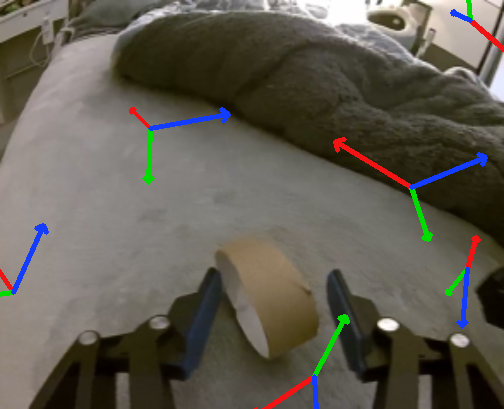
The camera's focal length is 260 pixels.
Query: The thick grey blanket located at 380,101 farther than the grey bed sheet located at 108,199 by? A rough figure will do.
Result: 9 cm
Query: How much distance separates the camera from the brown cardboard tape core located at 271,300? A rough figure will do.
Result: 9 cm
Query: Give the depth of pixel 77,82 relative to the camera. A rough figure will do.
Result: 31 cm
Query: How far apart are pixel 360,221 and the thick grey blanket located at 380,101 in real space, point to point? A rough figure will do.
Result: 16 cm
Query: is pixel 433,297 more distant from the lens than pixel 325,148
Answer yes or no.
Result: no
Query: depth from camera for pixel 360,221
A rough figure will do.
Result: 17 cm
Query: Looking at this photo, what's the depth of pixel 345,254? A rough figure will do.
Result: 15 cm
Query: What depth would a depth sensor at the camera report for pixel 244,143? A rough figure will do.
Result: 22 cm
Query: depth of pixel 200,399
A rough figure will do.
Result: 9 cm
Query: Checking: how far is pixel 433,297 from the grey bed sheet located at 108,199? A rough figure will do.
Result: 23 cm
